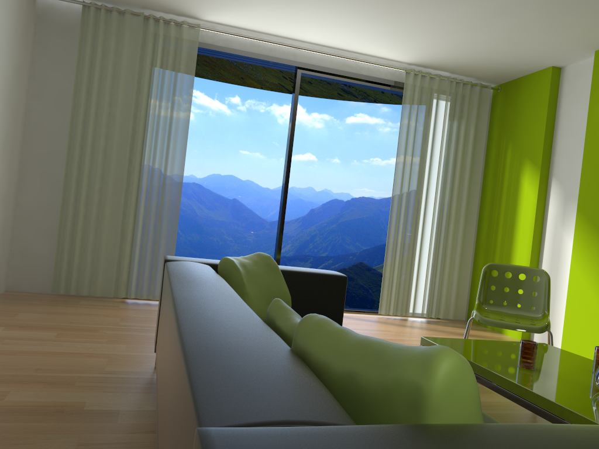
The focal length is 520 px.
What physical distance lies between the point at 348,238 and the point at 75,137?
7.66m

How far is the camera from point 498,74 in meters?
5.36

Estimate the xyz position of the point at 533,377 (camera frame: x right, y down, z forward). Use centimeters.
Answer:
(99, 65, 219)

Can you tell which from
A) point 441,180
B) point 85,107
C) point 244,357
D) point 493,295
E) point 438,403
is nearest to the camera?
point 438,403

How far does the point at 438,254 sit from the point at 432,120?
4.67 ft

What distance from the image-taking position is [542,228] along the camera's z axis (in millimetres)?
4969

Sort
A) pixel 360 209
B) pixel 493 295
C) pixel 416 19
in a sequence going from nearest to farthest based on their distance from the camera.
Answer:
pixel 493 295 < pixel 416 19 < pixel 360 209

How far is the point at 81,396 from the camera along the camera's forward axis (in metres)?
2.34

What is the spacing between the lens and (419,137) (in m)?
5.43

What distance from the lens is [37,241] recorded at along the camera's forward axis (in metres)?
4.60

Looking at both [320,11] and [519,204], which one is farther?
[519,204]

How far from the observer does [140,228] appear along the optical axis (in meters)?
4.71

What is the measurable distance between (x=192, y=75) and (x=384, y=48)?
184cm

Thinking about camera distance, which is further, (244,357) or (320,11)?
(320,11)

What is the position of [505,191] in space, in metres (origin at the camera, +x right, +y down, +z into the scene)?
(2.15, -0.34, 5.40)

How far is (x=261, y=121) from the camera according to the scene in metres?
11.4

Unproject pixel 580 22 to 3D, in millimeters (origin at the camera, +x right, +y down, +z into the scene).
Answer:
(2135, -1535, 3941)

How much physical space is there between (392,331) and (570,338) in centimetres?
148

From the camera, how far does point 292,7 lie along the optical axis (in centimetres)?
426

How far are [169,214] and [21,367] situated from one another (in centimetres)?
232

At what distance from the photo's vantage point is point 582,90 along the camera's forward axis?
15.4 feet

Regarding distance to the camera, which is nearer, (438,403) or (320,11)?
(438,403)

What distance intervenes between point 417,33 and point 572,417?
359 cm
